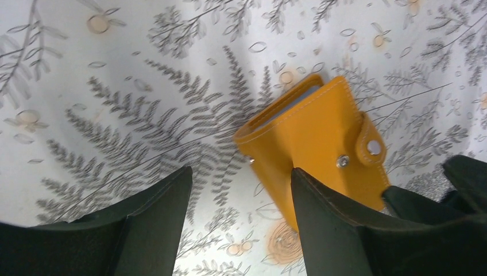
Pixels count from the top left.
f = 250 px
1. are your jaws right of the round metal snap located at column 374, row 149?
No.
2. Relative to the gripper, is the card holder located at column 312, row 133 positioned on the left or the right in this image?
right
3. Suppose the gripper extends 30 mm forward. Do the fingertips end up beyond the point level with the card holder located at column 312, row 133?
Yes.
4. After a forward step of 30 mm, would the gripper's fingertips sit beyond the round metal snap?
Yes.
